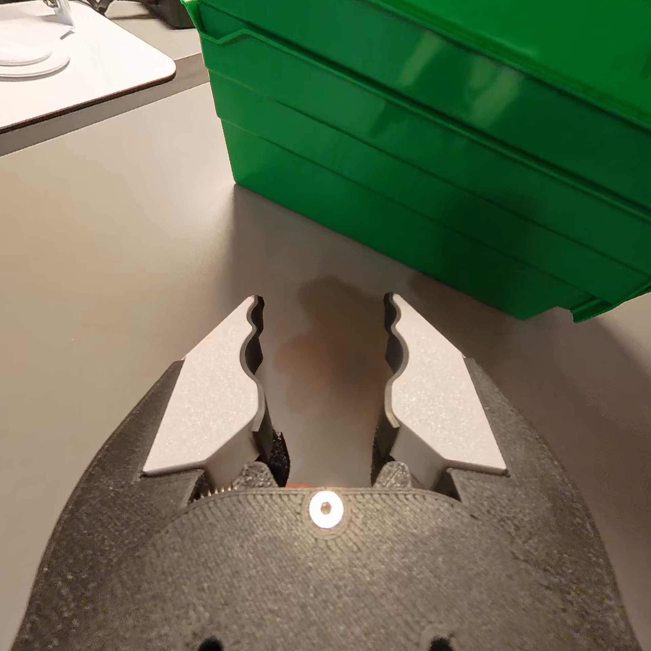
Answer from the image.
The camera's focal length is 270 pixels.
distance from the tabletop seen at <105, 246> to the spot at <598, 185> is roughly 27 centimeters
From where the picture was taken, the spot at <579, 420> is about 19 centimeters away.
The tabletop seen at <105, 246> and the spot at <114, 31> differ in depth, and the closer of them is the tabletop seen at <105, 246>.
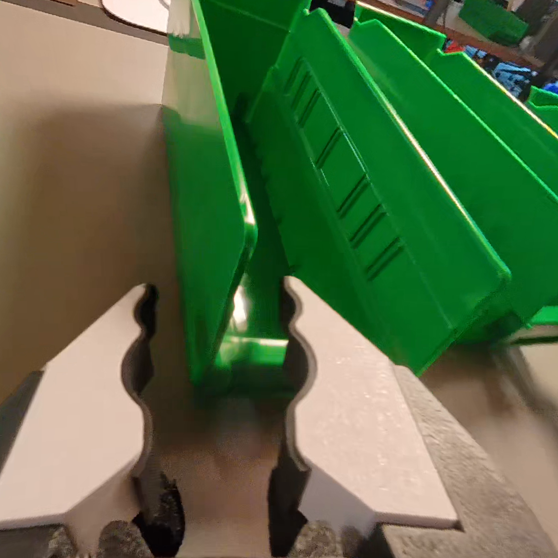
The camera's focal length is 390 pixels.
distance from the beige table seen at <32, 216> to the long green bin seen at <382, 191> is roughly 19 centimeters
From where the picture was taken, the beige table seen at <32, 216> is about 20 centimeters away.
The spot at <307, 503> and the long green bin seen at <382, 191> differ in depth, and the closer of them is the spot at <307, 503>.
